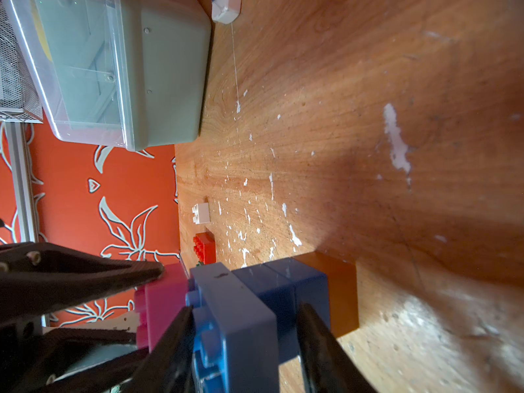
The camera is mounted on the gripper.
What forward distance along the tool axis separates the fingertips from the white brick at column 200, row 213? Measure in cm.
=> The approach-axis offset between the TCP and the white brick at column 200, row 213 is 25.6 centimeters.
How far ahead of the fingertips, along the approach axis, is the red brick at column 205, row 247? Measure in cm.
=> Along the gripper's pointing direction, the red brick at column 205, row 247 lies ahead of the fingertips by 21.8 centimeters.
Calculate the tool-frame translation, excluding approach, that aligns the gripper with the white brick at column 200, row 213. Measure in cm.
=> The in-plane displacement from the gripper axis to the white brick at column 200, row 213 amounts to 8.1 centimeters to the left and 11.1 centimeters down.
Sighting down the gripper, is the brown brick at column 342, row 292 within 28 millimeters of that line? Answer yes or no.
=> No
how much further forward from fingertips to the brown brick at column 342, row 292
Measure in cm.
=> Looking down the gripper's axis, the fingertips are behind the brown brick at column 342, row 292 by 1.6 centimeters.
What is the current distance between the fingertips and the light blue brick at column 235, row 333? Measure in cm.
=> The distance from the fingertips to the light blue brick at column 235, row 333 is 2.8 centimeters.
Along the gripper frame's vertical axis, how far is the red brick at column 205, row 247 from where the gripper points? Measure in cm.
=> The up/down move of the end effector in its own frame that lines it up with the red brick at column 205, row 247 is 14.5 centimeters down.
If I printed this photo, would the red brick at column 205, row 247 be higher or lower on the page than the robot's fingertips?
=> In the photo, the red brick at column 205, row 247 appears higher than the robot's fingertips.
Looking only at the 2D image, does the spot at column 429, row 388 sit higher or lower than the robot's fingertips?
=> In the 2D image, the spot at column 429, row 388 appears lower than the robot's fingertips.
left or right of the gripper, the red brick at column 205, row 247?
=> The side of the gripper that the red brick at column 205, row 247 is on is the left.
